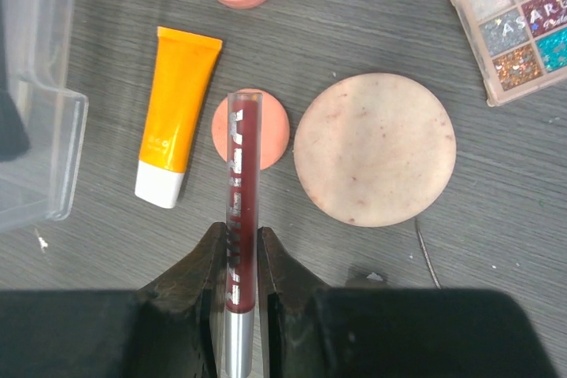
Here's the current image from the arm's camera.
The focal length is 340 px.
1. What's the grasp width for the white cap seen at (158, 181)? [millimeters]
31 millimeters
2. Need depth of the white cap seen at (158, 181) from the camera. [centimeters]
23.4 centimeters
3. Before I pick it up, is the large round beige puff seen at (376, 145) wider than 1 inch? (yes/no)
yes
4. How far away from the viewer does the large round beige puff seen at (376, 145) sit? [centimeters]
19.5 centimeters
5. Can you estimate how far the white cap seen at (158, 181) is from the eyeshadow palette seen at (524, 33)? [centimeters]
22.4 centimeters
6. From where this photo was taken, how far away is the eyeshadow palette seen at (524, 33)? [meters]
0.171 meters
